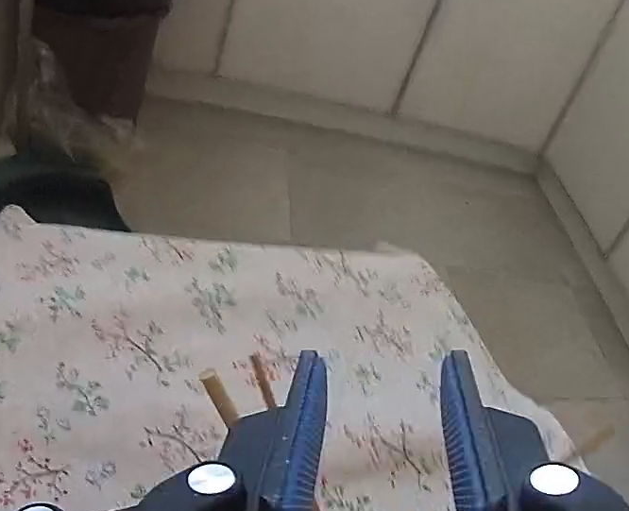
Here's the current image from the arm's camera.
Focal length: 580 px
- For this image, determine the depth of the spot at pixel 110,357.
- ~431 mm
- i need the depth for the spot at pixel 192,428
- ~405 mm
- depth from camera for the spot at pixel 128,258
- ~506 mm
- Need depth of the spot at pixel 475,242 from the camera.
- ~1156 mm
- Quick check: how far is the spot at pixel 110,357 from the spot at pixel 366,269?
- ~267 mm
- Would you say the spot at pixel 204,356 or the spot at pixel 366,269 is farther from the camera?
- the spot at pixel 366,269
